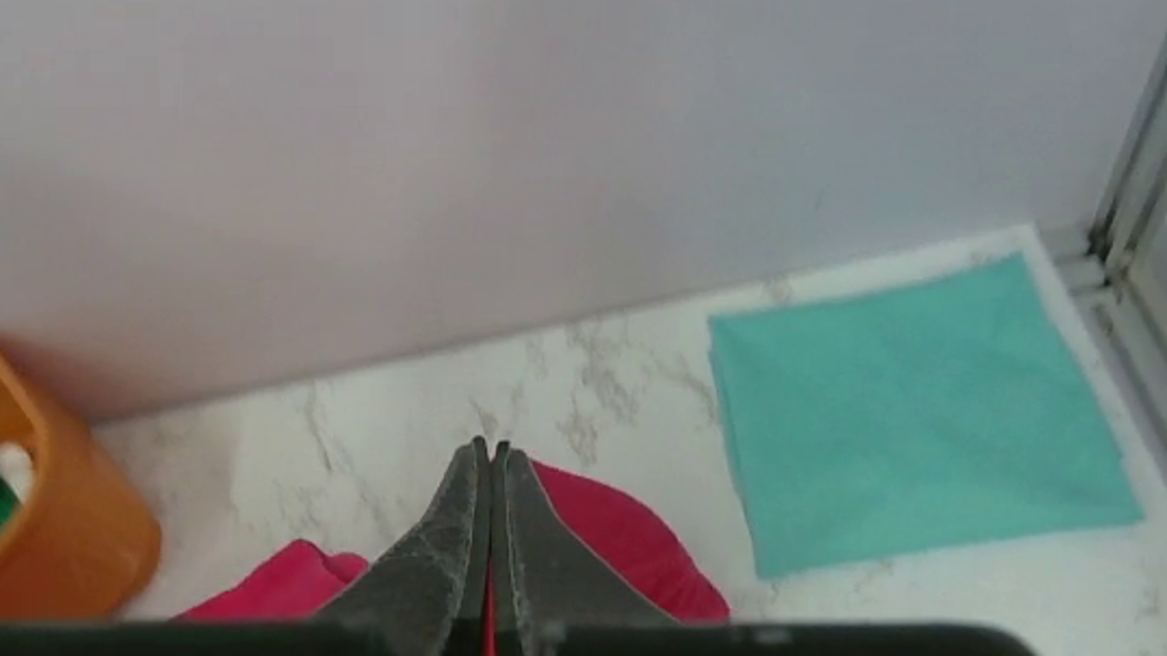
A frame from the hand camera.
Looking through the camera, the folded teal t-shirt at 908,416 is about 0.579 m away.
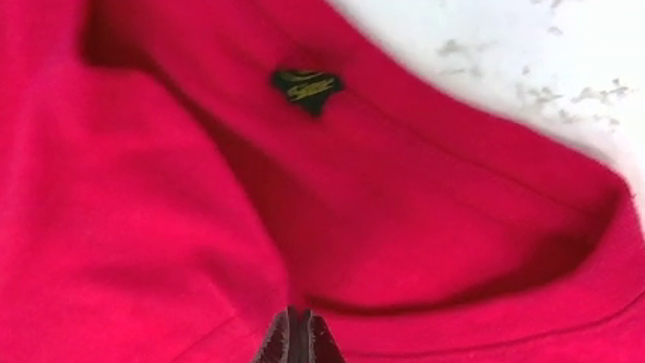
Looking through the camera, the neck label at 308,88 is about 0.149 m away.
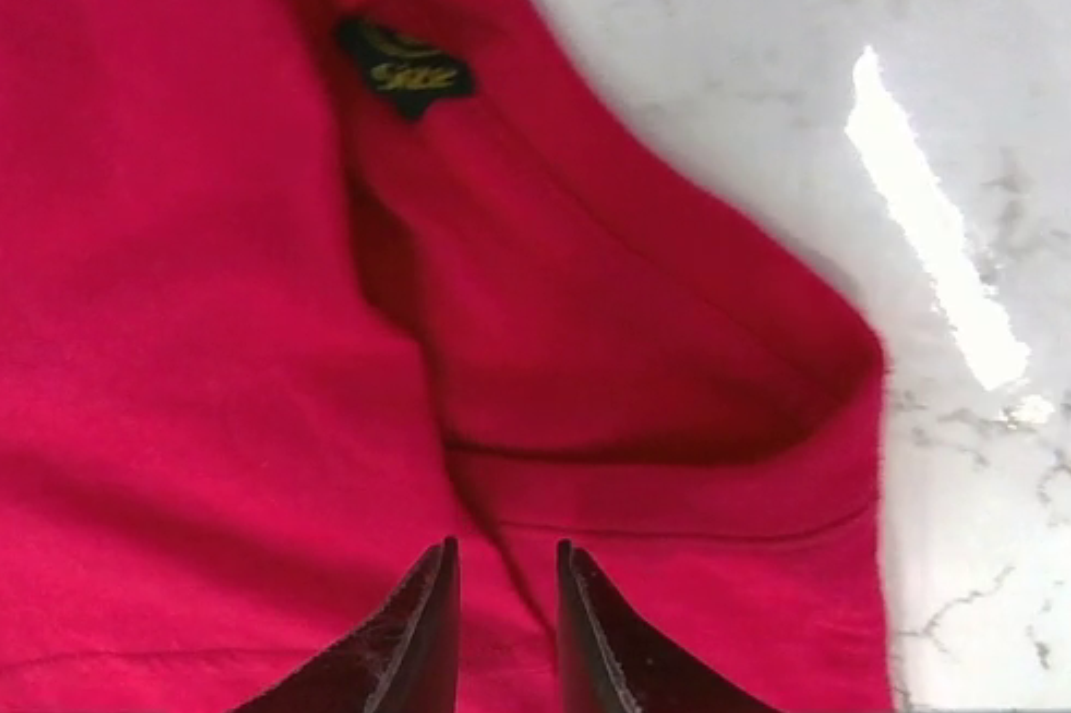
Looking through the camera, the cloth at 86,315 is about 0.149 m away.
